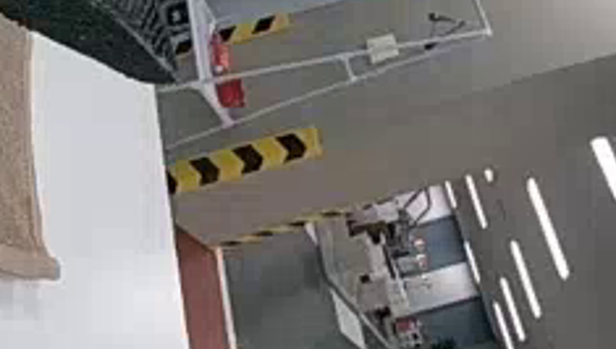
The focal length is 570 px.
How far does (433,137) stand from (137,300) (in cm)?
218.7

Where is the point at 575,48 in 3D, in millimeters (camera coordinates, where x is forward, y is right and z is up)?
(2280, 1115, 532)

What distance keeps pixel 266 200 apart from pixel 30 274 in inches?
95.71

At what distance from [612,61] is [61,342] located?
243.5 cm

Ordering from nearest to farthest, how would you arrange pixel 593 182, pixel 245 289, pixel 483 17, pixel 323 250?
pixel 483 17
pixel 245 289
pixel 593 182
pixel 323 250

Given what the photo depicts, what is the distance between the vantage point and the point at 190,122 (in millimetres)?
2606

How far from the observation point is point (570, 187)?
17.108ft

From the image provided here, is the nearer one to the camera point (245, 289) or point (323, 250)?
point (245, 289)

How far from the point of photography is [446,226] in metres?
11.83

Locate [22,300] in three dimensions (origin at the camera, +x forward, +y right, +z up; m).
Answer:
(0.385, -0.177, -0.080)

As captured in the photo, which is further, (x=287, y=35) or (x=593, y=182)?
(x=593, y=182)

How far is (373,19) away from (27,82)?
90.96 inches

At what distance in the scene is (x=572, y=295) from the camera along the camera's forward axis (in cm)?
600.0

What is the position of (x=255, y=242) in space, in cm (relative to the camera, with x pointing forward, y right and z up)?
(457.4, -39.3, -54.1)

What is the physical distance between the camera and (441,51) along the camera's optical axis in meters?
2.26

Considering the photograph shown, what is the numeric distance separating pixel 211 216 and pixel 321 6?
111.8 cm

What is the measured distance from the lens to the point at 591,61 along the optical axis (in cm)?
225.0

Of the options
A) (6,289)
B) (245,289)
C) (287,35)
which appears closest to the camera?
(6,289)

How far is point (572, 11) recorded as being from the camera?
235.5 cm

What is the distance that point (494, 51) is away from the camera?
7.782ft

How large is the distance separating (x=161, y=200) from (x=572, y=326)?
6820 mm

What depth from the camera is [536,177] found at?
6276 mm

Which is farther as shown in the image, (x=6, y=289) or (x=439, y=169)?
(x=439, y=169)
